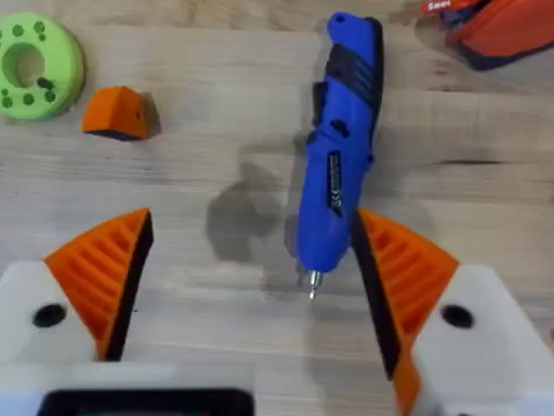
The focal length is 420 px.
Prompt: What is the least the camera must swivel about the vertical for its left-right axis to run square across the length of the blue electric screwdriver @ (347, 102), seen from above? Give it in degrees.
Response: 11°

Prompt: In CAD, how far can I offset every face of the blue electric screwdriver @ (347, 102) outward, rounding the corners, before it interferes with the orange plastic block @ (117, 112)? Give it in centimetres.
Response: 13.0 centimetres

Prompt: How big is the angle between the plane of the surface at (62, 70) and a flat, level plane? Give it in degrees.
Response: 2°

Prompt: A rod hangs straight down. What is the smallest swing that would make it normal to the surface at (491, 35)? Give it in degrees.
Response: 76°

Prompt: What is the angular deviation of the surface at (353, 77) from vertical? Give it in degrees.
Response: 84°

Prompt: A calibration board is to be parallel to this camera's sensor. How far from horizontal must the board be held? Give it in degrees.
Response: 5°

